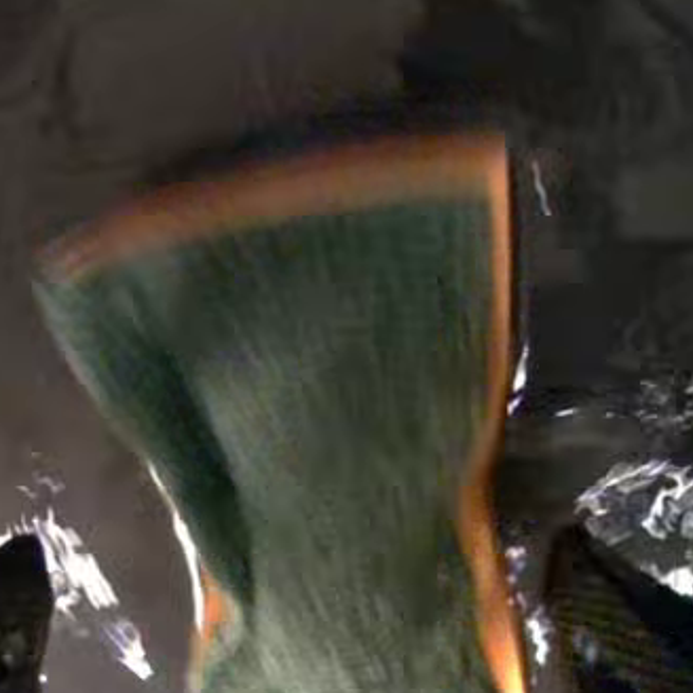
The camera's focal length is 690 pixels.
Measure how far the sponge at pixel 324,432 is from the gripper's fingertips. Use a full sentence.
The straight-line distance between the gripper tips and the sponge at pixel 324,432 is 2.5 cm.

